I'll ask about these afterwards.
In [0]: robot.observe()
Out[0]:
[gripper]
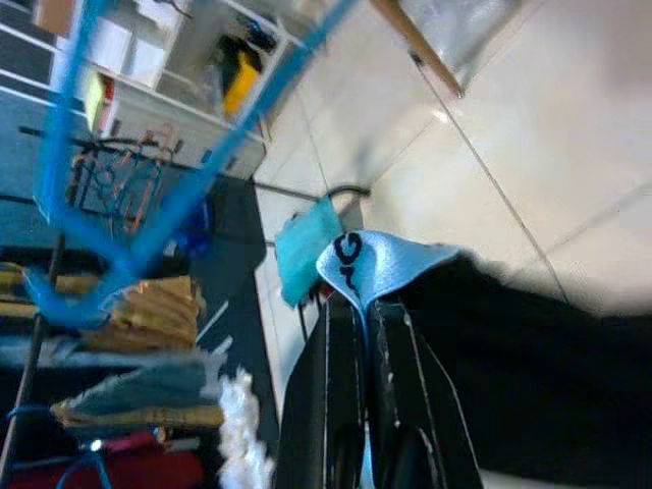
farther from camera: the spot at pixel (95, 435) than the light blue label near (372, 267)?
yes
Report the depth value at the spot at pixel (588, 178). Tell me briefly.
Close to 83.8 centimetres.
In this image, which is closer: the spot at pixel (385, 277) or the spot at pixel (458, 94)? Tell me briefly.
Should be the spot at pixel (385, 277).
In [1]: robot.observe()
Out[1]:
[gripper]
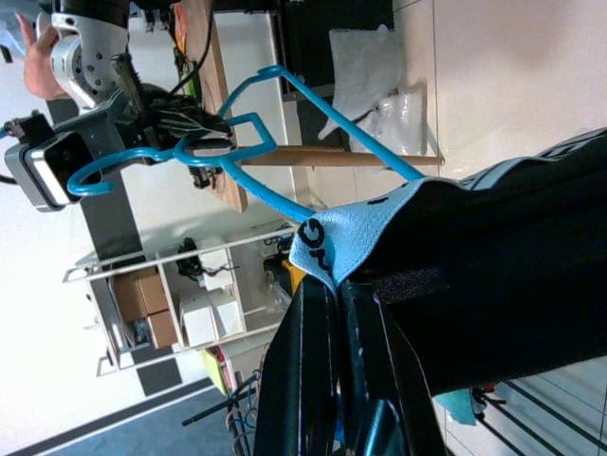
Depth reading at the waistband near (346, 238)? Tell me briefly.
Roughly 10.3 centimetres from the viewpoint.
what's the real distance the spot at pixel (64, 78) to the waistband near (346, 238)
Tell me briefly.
Looks like 33.0 centimetres.
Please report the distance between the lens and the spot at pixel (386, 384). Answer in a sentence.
It's roughly 6.8 centimetres from the lens.
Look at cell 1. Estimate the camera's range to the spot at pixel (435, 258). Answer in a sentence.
I'd estimate 11.5 centimetres.
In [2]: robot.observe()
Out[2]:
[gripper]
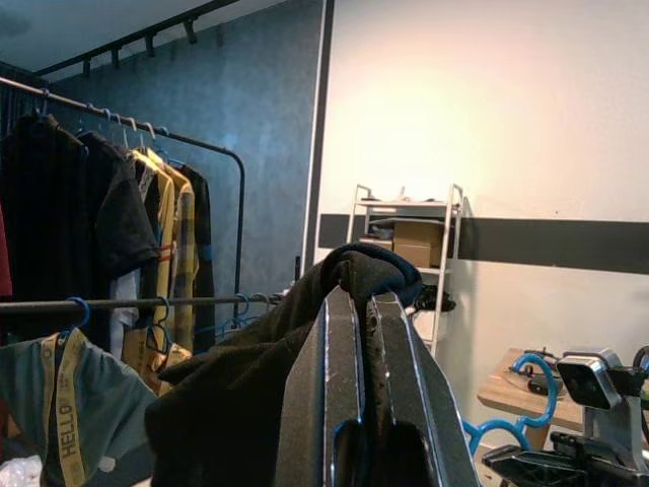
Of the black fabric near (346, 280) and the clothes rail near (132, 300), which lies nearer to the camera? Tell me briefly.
The black fabric.
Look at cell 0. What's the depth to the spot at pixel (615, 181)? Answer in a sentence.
I'd say 80.1 centimetres.
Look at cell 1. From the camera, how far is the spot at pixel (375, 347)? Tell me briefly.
7.4 centimetres.
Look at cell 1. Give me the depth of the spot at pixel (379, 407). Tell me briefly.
Close to 6.5 centimetres.
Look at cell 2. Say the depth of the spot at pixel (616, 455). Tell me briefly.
About 34.3 centimetres from the camera.
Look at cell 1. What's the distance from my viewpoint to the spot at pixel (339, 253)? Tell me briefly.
About 10.1 centimetres.
